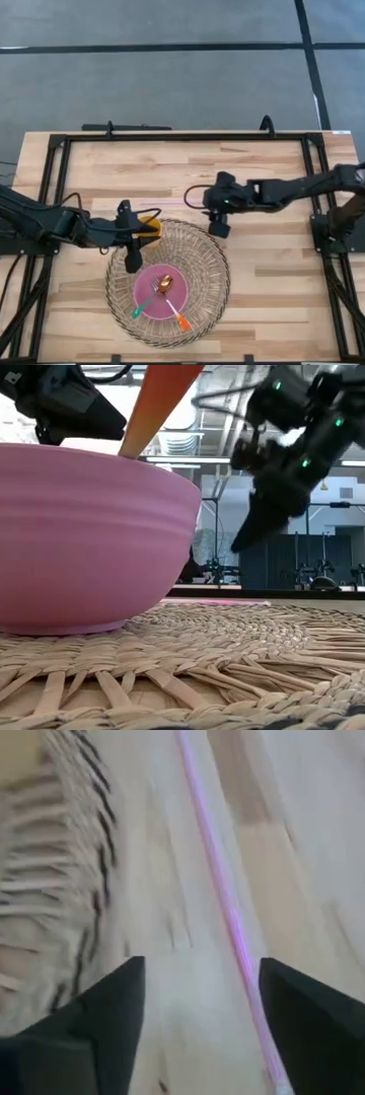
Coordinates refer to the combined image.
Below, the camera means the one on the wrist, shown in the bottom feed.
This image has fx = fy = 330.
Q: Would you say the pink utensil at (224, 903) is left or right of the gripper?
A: right
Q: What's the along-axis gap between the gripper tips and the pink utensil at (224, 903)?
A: 9.0 cm
